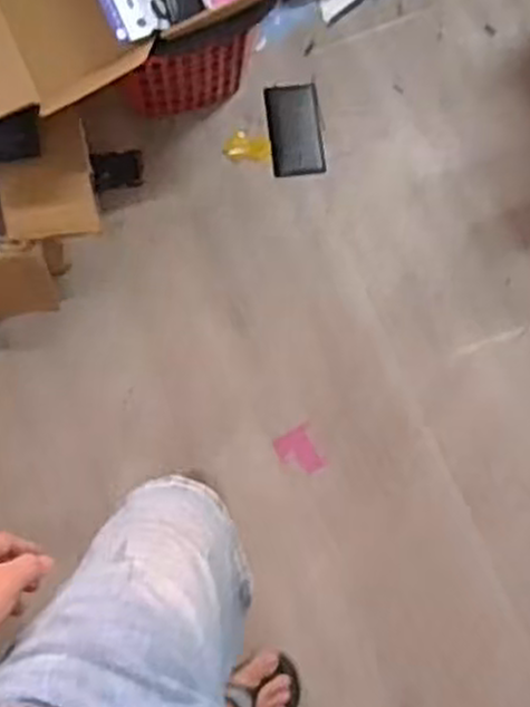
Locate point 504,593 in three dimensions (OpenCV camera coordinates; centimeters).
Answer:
(36.2, 35.7, 147.0)

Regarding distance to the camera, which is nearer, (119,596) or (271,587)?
(119,596)

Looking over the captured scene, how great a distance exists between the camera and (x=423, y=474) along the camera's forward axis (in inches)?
58.70

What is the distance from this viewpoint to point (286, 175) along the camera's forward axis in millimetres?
1527

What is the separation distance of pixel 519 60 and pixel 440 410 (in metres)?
0.642

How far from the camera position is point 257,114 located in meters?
1.520

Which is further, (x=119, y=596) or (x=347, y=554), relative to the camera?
(x=347, y=554)

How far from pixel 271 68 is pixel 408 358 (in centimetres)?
55.7

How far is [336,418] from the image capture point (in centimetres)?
149.0

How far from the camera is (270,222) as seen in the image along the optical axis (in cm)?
152.4

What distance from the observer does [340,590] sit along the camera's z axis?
148.3 centimetres

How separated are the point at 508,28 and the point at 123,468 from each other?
3.388ft

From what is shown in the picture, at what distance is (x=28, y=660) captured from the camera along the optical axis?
0.643m

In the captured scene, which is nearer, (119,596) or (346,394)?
(119,596)

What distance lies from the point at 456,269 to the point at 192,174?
479mm

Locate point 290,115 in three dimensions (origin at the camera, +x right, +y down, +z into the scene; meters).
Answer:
(0.045, -0.424, 1.527)

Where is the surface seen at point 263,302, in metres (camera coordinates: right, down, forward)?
(-0.005, -0.092, 1.503)

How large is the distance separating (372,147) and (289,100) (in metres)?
0.167

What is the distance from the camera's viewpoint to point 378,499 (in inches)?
58.68

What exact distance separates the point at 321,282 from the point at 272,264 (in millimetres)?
88

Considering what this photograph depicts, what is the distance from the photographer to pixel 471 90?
1.555 metres
